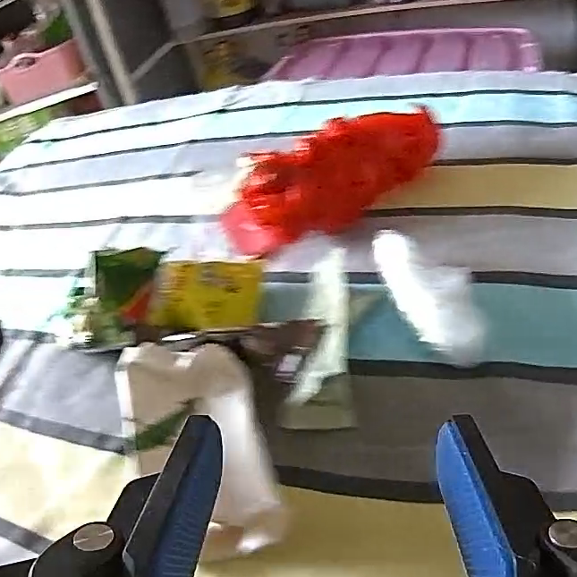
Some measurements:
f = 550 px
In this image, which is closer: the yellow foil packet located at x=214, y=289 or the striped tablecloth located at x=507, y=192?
The yellow foil packet.
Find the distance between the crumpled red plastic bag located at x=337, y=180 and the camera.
About 10.2 inches.
